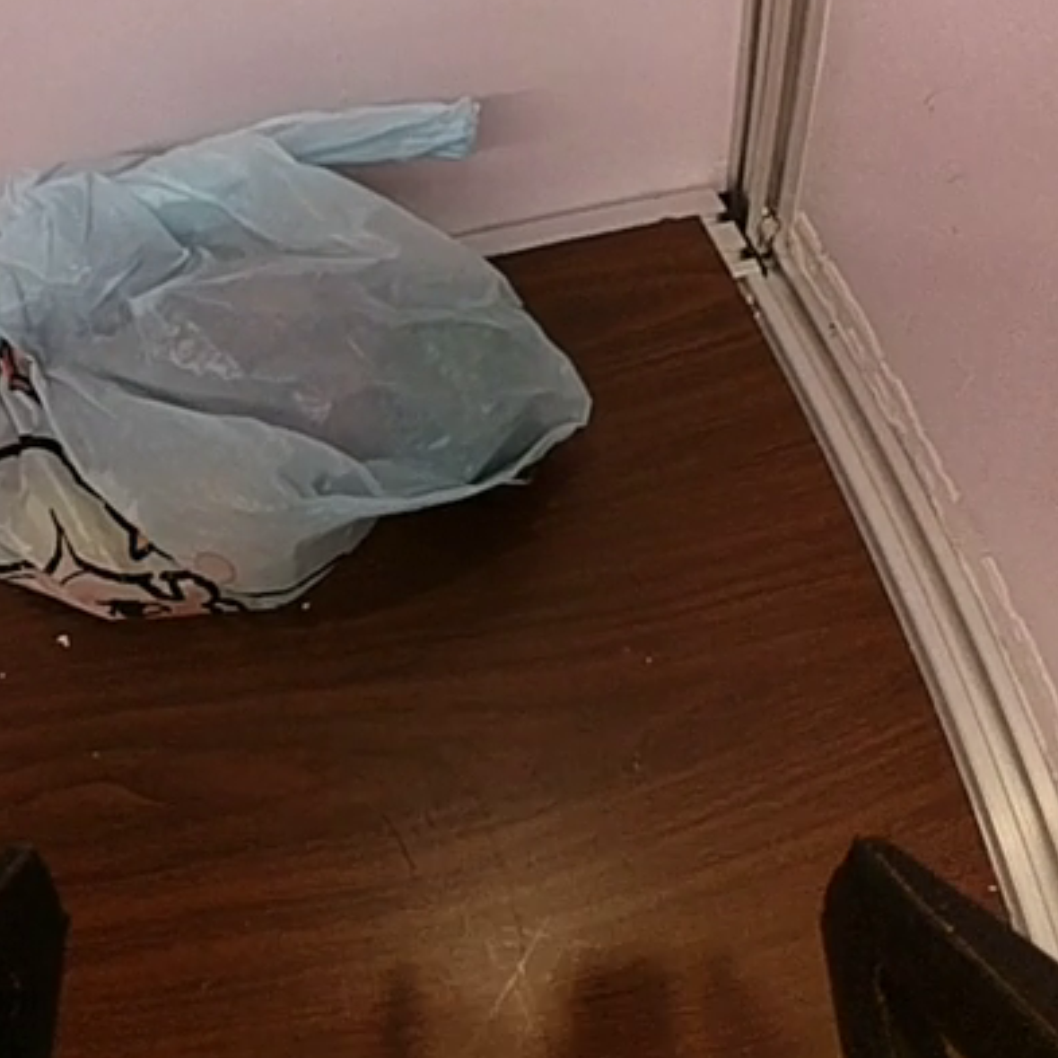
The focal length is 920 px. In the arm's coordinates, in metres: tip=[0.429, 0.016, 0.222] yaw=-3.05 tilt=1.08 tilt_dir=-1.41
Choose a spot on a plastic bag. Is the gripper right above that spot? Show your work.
Plastic bag: at (197, 362)
Where the gripper would land: (538, 990)
Offset right in the image ≈ -0.094 m
Offset up in the image ≈ 0.186 m
Image right, in the arm's axes = (cos(yaw), sin(yaw)) = (cos(-3.05), sin(-3.05)) = (-0.996, -0.091)
Image up, in the arm's axes = (-sin(yaw), cos(yaw)) = (0.091, -0.996)
Move = offset right * image right + offset up * image up = -0.094 * (-0.996, -0.091) + 0.186 * (0.091, -0.996) = (0.111, -0.177) m
New position = tip + move = (0.429, 0.016) + (0.111, -0.177) = (0.540, -0.161) m
Length of the move = sqrt(0.111^2 + (-0.177)^2) = 0.209 m
Lined up (within 0.02 m)? 0.209 >= 0.02, so no
